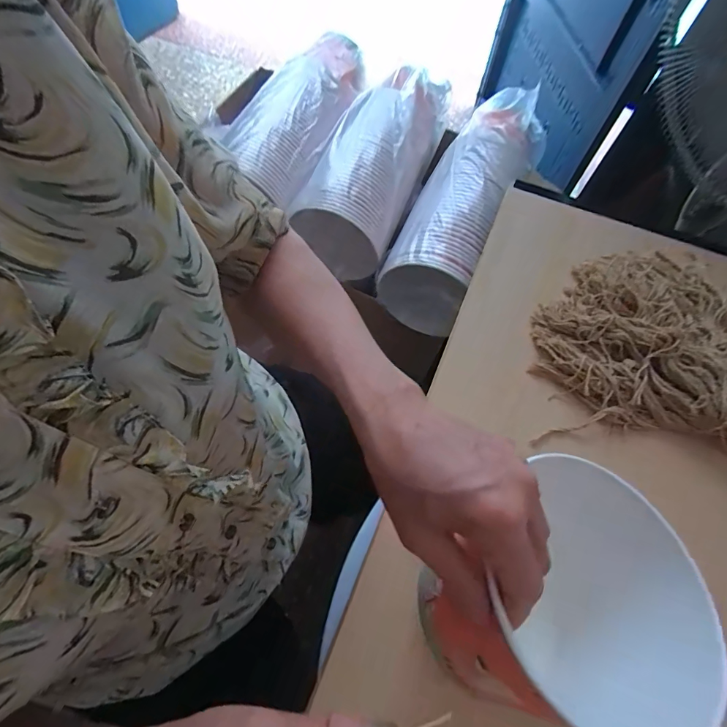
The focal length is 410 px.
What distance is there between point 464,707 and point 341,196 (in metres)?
0.689

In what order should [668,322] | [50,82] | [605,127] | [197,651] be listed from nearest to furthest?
[50,82] < [197,651] < [668,322] < [605,127]

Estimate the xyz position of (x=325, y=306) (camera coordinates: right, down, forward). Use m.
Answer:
(-0.029, -0.043, 0.310)

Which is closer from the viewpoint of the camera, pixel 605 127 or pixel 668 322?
pixel 668 322

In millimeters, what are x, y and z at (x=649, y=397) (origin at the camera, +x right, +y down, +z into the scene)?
(311, 37, 443)

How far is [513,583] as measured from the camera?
204mm

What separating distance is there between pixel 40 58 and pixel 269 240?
6.70 inches

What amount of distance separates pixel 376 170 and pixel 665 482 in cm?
59.0

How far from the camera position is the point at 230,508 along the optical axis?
317mm

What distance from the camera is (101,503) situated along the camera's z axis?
19.6 centimetres

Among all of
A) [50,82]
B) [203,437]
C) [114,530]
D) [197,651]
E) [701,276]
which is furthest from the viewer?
[701,276]

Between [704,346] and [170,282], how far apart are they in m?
0.540

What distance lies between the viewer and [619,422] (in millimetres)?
439

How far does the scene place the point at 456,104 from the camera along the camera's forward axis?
191.1 centimetres

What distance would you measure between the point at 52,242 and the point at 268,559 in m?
0.370

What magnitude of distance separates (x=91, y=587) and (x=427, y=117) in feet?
2.714

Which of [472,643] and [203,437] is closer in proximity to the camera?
[203,437]

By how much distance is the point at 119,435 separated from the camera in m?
0.197

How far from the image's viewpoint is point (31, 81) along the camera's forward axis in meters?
0.147

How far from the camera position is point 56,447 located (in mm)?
176

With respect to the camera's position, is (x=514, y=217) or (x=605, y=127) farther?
(x=605, y=127)

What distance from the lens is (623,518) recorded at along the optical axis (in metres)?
0.301

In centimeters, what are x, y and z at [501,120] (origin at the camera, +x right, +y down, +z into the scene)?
(25.1, -44.3, 74.3)
